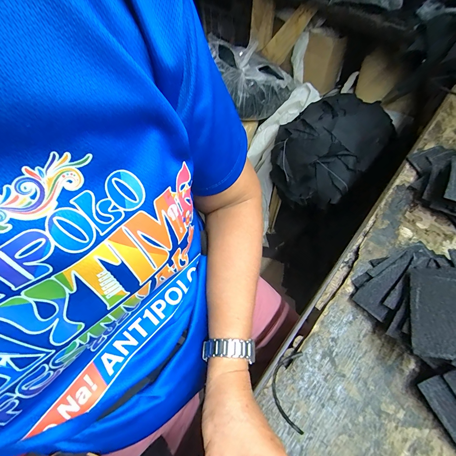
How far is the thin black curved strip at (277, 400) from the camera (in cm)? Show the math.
Opposite edges: (294, 350), (295, 431)
Actual size ≈ 9.6 cm
Size in the image = √((295 − 294)² + (431 − 350)²) = 81 px
Focal length ≈ 260 px
Distance = focal length × actual size ÷ size in the image = 260 × 9.6 ÷ 81 = 30.8 cm
